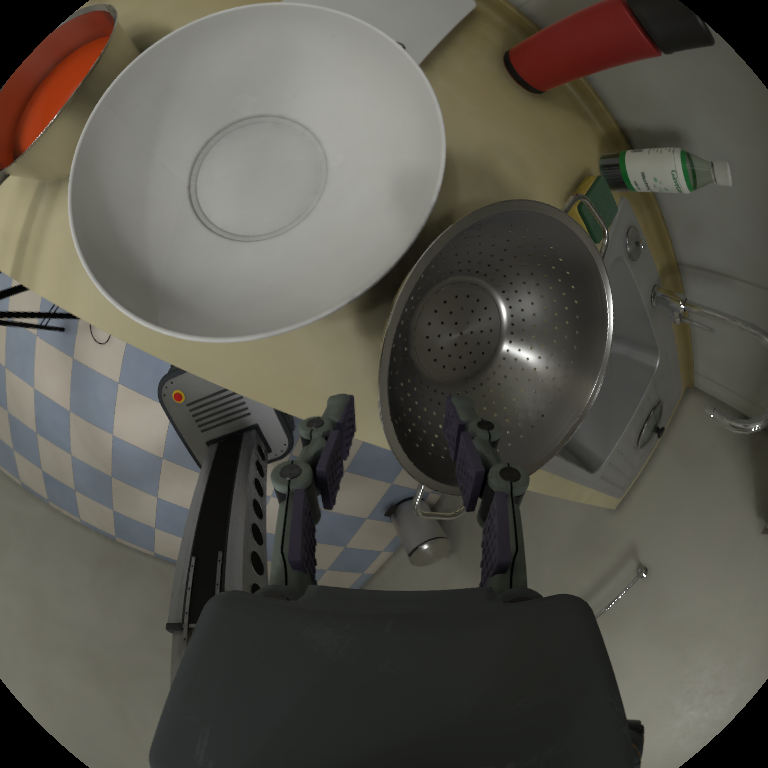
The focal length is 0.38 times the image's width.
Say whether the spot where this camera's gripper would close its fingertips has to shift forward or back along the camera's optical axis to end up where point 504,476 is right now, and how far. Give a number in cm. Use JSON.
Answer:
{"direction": "back", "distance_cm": 5.0}

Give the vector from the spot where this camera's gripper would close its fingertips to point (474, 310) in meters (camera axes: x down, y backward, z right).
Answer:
(-0.098, -0.145, 0.085)

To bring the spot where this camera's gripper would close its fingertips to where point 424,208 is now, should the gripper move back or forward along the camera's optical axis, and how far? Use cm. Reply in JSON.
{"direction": "forward", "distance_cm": 2.0}

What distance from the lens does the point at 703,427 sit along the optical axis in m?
0.630

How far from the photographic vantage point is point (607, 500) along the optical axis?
75.2 centimetres

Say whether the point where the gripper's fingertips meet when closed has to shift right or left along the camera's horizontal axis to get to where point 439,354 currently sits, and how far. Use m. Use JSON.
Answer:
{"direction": "right", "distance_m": 0.048}

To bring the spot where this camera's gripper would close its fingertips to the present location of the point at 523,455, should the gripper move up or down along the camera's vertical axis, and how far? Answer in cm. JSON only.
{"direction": "down", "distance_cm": 4.9}

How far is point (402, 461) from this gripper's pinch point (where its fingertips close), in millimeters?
63

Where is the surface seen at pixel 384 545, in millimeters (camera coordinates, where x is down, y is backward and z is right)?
(1116, -1806, 3)

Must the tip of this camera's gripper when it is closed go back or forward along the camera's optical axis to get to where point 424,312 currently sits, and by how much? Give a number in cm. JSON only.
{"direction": "forward", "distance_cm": 13.0}

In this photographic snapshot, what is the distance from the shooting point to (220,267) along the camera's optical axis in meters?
0.189

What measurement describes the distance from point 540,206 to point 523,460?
0.226 meters

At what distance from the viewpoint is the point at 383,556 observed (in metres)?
1.861

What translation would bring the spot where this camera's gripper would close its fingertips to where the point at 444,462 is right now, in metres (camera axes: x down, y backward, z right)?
(0.047, -0.111, 0.046)

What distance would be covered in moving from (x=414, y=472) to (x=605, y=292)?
230 millimetres

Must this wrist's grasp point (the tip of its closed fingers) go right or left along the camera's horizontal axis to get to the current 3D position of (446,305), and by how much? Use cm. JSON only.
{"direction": "right", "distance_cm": 5.3}

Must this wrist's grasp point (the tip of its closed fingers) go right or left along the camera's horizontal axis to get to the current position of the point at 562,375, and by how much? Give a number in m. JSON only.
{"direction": "right", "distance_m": 0.185}

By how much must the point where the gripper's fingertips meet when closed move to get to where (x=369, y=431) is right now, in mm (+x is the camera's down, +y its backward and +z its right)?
(31, -186, -24)

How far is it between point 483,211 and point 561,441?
0.230m

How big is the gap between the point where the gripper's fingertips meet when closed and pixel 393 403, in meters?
0.099
